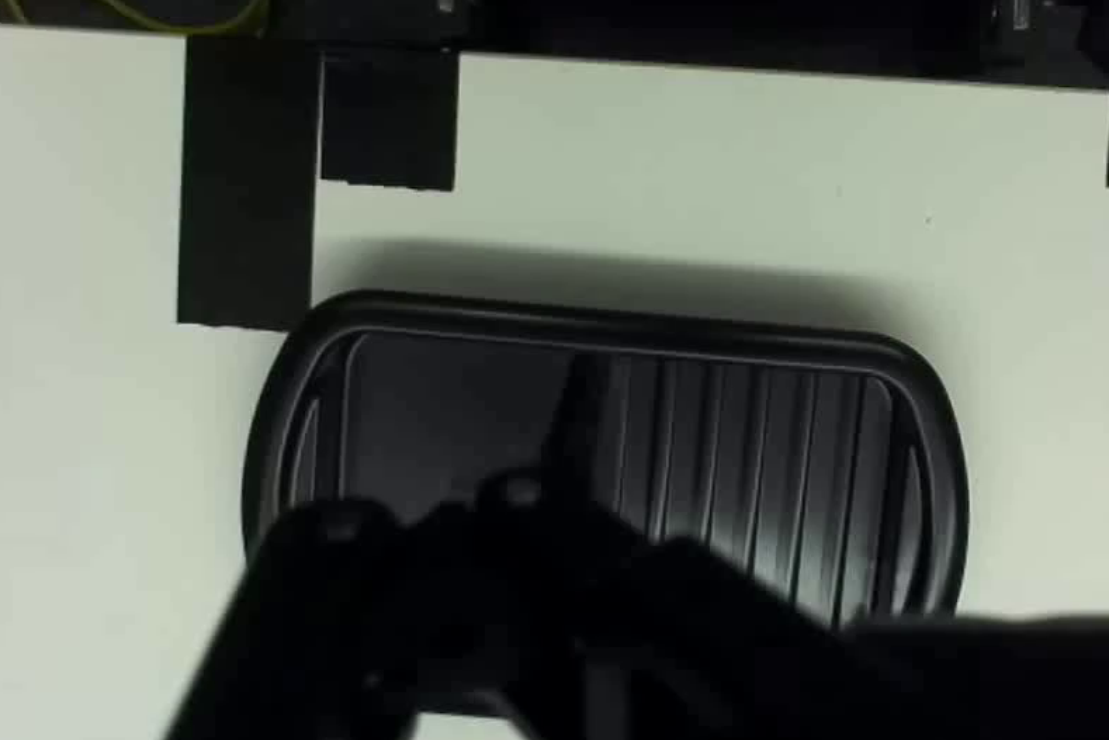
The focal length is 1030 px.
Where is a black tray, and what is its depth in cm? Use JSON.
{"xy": [759, 438], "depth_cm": 38.8}
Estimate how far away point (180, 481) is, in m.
0.395
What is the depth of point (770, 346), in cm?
36.0
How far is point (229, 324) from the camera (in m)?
0.387
